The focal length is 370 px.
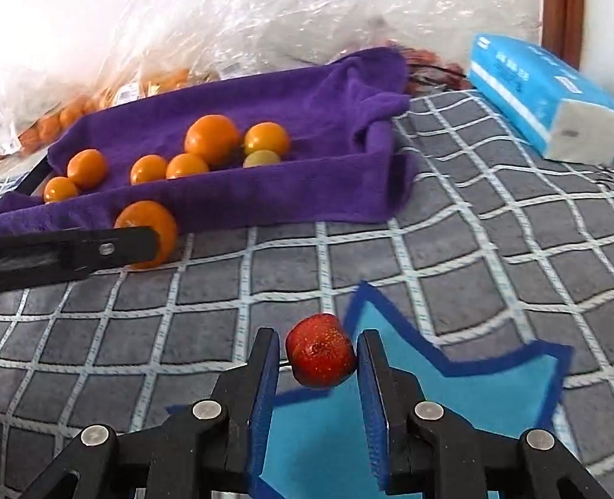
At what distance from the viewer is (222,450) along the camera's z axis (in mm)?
67

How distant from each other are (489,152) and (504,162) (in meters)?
0.016

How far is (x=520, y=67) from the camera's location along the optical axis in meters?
0.243

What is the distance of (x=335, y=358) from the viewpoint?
0.107 m

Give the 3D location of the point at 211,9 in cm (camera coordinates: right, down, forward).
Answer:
(-12.9, -31.6, 40.5)

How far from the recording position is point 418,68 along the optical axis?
0.367m

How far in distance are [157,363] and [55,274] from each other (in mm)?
72

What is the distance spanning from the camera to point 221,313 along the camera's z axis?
0.599 feet

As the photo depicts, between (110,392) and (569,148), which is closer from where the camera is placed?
(110,392)

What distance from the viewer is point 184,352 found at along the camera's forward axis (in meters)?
0.165

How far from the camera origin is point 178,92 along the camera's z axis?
0.372m

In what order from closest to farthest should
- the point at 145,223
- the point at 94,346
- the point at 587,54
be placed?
the point at 94,346, the point at 145,223, the point at 587,54

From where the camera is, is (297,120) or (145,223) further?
(297,120)

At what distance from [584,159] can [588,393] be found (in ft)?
0.684

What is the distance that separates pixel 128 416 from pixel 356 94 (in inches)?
11.06

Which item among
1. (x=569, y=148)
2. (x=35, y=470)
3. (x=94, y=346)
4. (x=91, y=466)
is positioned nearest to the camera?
(x=91, y=466)

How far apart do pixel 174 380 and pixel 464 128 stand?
28.3 centimetres

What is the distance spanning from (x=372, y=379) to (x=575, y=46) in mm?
618

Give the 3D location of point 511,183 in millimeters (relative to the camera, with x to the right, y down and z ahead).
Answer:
(132, -43, 211)

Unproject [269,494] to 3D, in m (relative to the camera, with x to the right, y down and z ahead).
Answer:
(-0.014, 0.087, 0.112)

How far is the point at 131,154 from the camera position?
1.105 feet

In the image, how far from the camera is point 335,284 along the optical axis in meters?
0.187

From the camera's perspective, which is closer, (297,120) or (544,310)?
(544,310)
